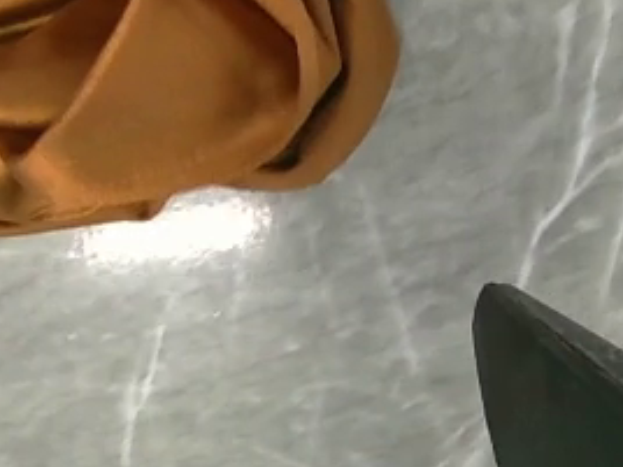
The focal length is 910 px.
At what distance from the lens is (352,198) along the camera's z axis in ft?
1.064

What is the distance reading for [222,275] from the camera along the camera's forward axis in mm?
332

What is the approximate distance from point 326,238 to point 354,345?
4.3 centimetres

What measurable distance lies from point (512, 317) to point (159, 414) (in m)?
0.242

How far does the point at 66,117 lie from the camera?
0.731 ft

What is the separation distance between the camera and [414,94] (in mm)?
313

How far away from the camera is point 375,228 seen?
32.8 centimetres

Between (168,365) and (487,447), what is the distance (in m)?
0.126

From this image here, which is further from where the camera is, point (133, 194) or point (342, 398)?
point (342, 398)

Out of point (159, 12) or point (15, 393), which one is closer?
point (159, 12)

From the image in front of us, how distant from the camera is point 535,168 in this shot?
1.061 ft

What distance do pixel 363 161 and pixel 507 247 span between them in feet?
0.201

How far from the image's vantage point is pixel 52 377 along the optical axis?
344 millimetres

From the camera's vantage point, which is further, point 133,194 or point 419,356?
point 419,356

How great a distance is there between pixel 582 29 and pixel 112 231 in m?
0.176

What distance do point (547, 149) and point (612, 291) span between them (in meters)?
0.060

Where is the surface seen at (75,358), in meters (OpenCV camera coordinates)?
(-0.089, 0.047, 0.341)

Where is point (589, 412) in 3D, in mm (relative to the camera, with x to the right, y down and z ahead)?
(30, 19, 103)

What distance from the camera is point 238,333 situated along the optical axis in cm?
34.0

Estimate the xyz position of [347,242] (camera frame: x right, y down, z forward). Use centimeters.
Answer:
(1.2, 0.3, 33.0)

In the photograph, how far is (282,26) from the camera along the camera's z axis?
24.2 cm

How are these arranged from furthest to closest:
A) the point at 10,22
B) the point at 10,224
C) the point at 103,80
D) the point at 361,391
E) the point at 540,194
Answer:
the point at 361,391
the point at 540,194
the point at 10,224
the point at 10,22
the point at 103,80

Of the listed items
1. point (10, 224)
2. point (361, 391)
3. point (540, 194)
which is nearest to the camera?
point (10, 224)
